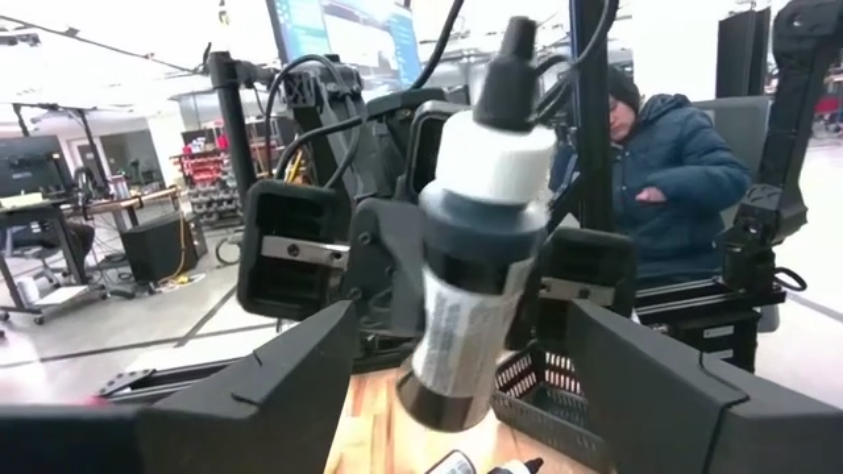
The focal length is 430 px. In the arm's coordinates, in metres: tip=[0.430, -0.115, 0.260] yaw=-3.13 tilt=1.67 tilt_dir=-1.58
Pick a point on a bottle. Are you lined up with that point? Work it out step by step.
Bottle: at (468, 250)
Going straight down, the gripper lands at: (464, 315)
Gap right in the image ≈ 0.003 m
Gap up in the image ≈ -0.004 m
Image right, in the arm's axes = (cos(yaw), sin(yaw)) = (cos(-3.13), sin(-3.13)) = (-1.000, -0.012)
Image up, in the arm's axes = (-sin(yaw), cos(yaw)) = (0.012, -1.000)
Move = gap right × image right + gap up × image up = 0.003 × (-1.000, -0.012) + (-0.004) × (0.012, -1.000) = (-0.003, 0.004) m
New position = tip + move = (0.430, -0.115) + (-0.003, 0.004) = (0.427, -0.111) m
Distance to move = √((-0.003)² + 0.004²) = 0.005 m
Lined up (within 0.02 m)? 0.005 < 0.02, so yes
